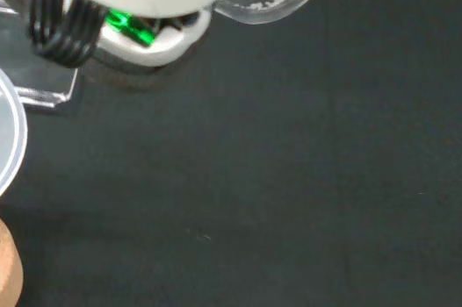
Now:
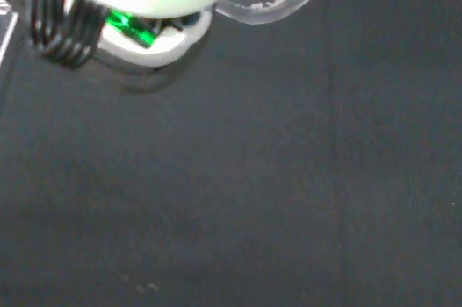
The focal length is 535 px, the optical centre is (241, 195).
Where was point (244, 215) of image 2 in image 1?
[271, 189]
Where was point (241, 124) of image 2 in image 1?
[266, 123]
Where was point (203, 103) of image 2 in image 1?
[236, 104]
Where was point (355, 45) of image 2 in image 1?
[350, 68]
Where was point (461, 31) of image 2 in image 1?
[429, 62]
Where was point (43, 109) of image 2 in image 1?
[113, 102]
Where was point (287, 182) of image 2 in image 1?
[302, 167]
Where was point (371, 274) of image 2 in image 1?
[366, 235]
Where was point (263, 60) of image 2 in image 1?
[280, 75]
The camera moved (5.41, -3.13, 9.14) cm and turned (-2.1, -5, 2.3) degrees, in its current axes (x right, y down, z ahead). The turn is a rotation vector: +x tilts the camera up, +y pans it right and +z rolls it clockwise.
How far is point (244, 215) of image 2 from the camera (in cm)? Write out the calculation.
In image 1: (271, 189)
Lens distortion: small
Without the rotation = (271, 189) rotated by (2.1, 5, -2.3) degrees = (318, 167)
Parallax in x = 318 − 244 = 74 px
Pixels from centre = 318 − 241 = 77 px
Depth = (focal length × move right − pixels from centre × move ahead) ÷ parallax = (535 × 5.41 − 77 × 9.14) ÷ 74 = (2894.35 − 703.78) ÷ 74 = 2190.57 ÷ 74 = 29.6 cm
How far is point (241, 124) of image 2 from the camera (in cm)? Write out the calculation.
In image 1: (266, 123)
Lens distortion: small
Without the rotation = (266, 123) rotated by (2.1, 5, -2.3) degrees = (310, 100)
Parallax in x = 310 − 241 = 69 px
Pixels from centre = 310 − 241 = 69 px
Depth = (focal length × move right − pixels from centre × move ahead) ÷ parallax = (535 × 5.41 − 69 × 9.14) ÷ 69 = (2894.35 − 630.66) ÷ 69 = 2263.69 ÷ 69 = 32.8 cm
